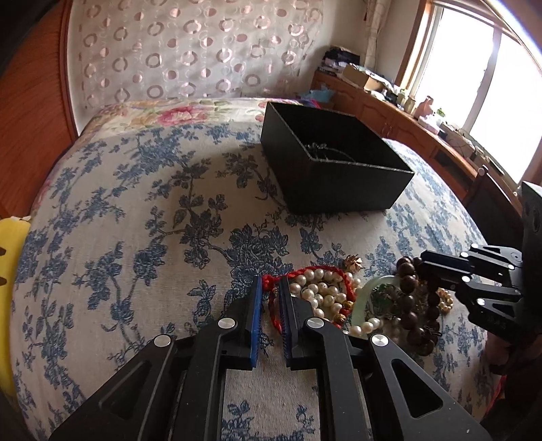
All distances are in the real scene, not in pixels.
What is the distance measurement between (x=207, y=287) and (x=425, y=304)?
0.582ft

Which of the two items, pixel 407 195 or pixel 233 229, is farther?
pixel 407 195

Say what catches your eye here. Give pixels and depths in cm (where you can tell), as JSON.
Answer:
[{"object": "yellow plush toy", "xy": [10, 258]}, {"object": "red cord bracelet", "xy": [275, 310]}, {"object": "black open box", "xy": [339, 190], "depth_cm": 16.3}]

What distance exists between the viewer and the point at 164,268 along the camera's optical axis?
0.126 m

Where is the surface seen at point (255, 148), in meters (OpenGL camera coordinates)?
(-0.018, 0.099, -0.235)

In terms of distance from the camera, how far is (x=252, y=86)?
5.509 feet

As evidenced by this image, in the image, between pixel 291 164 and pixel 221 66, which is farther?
pixel 221 66

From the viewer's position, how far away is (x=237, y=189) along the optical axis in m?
0.185

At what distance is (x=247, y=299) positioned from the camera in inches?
3.91

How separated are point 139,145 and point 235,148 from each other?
126 mm

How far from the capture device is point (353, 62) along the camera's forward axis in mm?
1442

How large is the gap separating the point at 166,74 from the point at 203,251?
200.6 cm

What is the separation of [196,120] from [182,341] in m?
1.050

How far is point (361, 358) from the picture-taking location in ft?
0.205

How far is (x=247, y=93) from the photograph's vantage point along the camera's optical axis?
5.678 ft

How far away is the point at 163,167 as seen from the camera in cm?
18.8

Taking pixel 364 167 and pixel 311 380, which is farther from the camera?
pixel 364 167

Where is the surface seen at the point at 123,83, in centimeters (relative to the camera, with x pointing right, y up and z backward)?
(-131.5, 131.2, -114.6)
